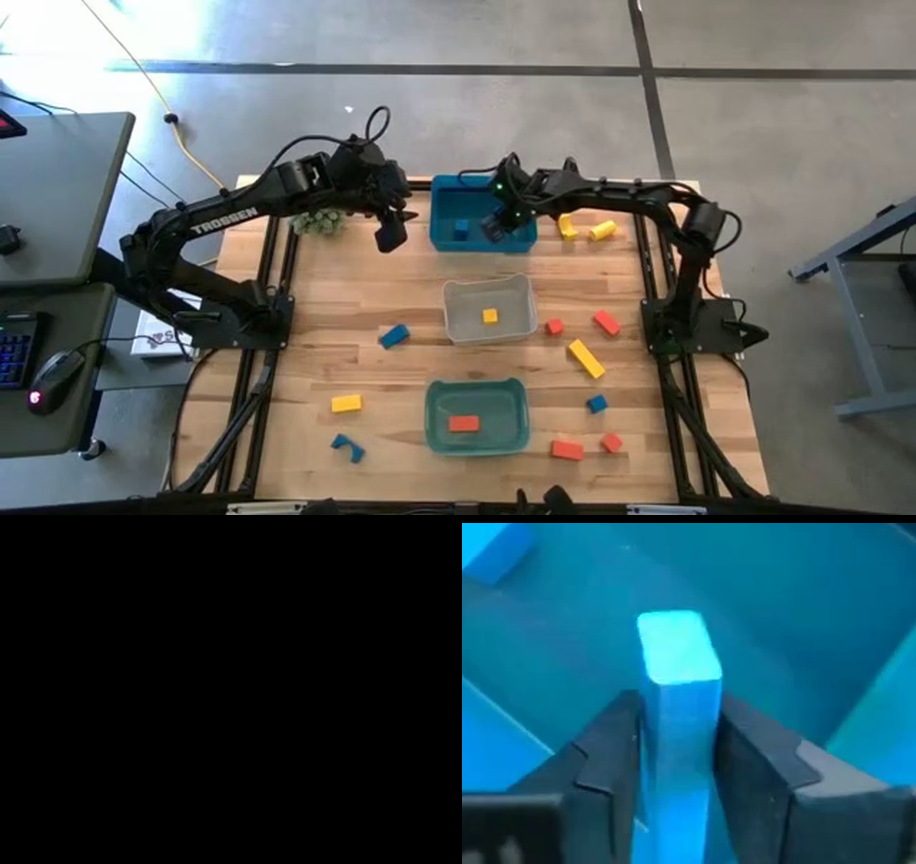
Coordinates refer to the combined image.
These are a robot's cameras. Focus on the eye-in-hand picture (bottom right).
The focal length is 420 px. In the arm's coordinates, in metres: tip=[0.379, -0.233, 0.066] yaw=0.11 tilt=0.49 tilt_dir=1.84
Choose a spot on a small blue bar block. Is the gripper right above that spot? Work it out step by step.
Small blue bar block: pixel (677, 677)
Spot straight below the gripper: (676, 704)
Gap right in the image ~ 0.000 m
Gap up in the image ~ 0.006 m
Image right, in the arm's axes = (cos(yaw), sin(yaw)) = (cos(0.11), sin(0.11)) = (0.994, 0.110)
Image up, in the arm's axes = (-sin(yaw), cos(yaw)) = (-0.110, 0.994)
Move = gap right * image right + gap up * image up = 0.000 * (0.994, 0.110) + 0.006 * (-0.110, 0.994) = (-0.001, 0.006) m
Goal = tip + move = (0.379, -0.233) + (-0.001, 0.006) = (0.378, -0.227) m
Length of the move = sqrt((-0.001)**2 + 0.006**2) = 0.006 m
Lined up (within 0.02 m)? 0.006 < 0.02, so yes
